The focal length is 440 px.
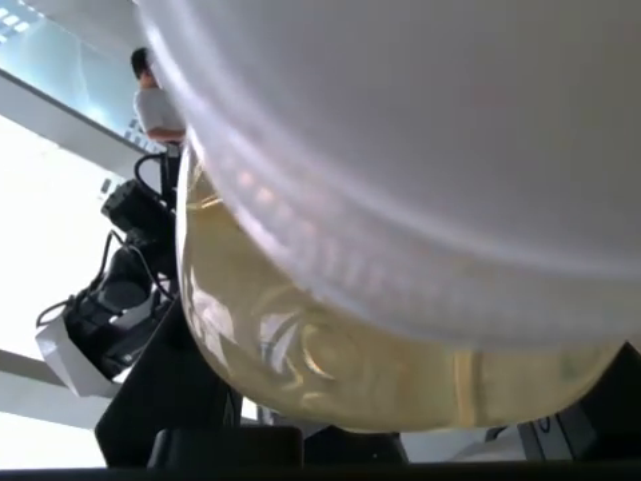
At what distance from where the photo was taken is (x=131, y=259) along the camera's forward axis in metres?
0.564

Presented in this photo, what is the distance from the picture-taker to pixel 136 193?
54.9 centimetres

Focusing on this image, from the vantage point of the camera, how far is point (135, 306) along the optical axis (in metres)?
0.589

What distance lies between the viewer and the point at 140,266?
56.6 centimetres
